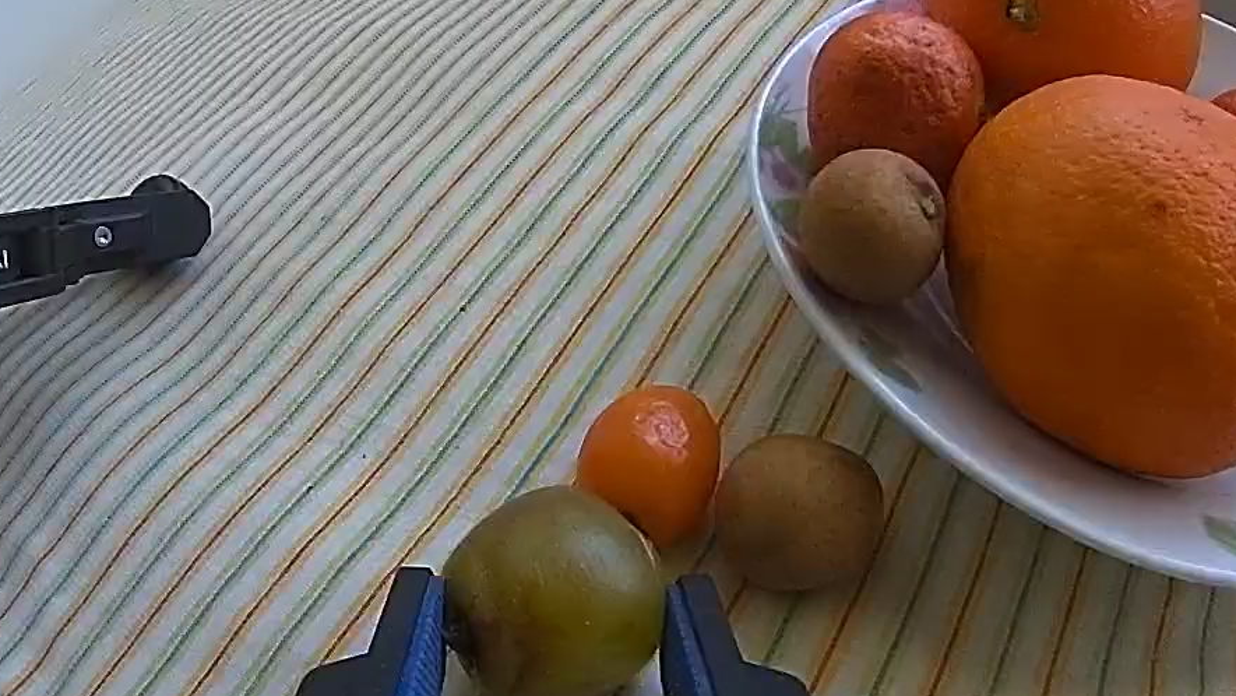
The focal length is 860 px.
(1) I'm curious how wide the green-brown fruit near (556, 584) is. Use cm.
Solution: The green-brown fruit near (556, 584): about 3.2 cm.
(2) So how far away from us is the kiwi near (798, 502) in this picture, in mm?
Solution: Its depth is about 124 mm.
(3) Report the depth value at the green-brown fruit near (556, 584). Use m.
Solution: Looks like 0.115 m.
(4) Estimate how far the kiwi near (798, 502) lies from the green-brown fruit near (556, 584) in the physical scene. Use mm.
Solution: I'd say 39 mm.
